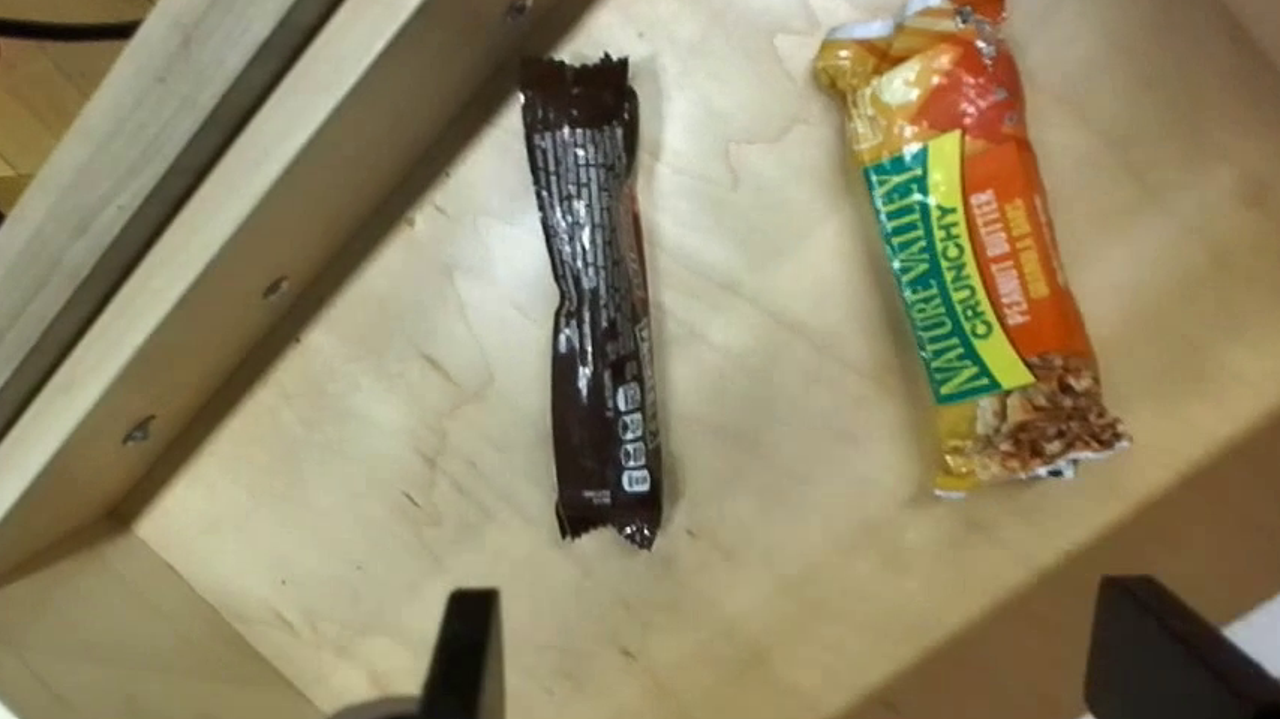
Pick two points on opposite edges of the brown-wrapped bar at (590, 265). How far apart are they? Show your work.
Physical size: about 12.7 cm
Edges: (576, 64), (609, 528)
Size in the image = sqrt((609 - 576)^2 + (528 - 64)^2) = 465 px
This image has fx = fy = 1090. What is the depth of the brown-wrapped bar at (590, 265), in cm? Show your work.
Depth = focal length * physical size / size in the image = 1090 * 12.7 / 465 = 29.8 cm
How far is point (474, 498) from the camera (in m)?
0.351
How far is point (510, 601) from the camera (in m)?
0.362
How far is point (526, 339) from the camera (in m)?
0.329
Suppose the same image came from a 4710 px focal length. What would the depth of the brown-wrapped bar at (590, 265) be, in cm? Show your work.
Depth = focal length * physical size / size in the image = 4710 * 12.7 / 465 = 128.6 cm
